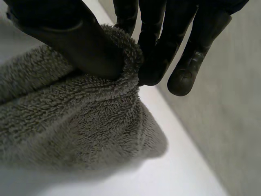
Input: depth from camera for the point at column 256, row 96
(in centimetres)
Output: Roughly 51.1 centimetres.
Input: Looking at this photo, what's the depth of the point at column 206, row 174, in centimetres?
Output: Estimated at 50.0 centimetres.
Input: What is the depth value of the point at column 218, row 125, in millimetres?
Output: I'd say 570 millimetres.
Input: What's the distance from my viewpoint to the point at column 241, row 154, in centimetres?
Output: It's 54.4 centimetres away.
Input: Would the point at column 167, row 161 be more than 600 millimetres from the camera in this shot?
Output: nope
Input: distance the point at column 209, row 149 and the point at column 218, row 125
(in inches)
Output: Roughly 3.7 inches.
